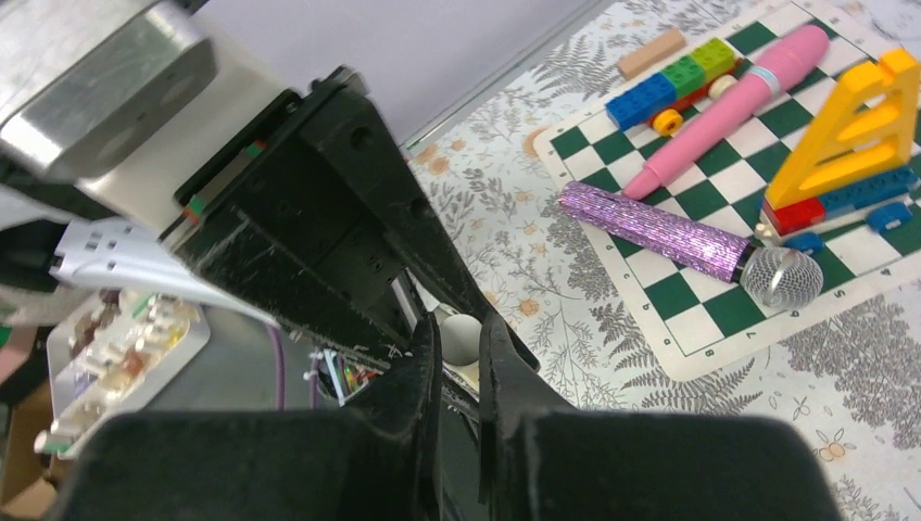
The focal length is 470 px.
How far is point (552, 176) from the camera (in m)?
0.55
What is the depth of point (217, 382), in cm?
64.8
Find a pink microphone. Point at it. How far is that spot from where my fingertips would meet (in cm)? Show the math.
Where the fingertips would meet: pixel (462, 323), depth: about 14.9 cm
Pink microphone: pixel (787, 60), depth: about 44.3 cm
Ahead = object depth - fingertip depth = 44.3 - 14.9 = 29.4 cm
Right of the fingertips: about 30.9 cm
Down from the fingertips: about -21.4 cm
Distance = sqrt(ahead^2 + right^2 + down^2) = sqrt(29.4^2 + 30.9^2 + (-21.4)^2) = 47.7 cm
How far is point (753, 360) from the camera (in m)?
0.39
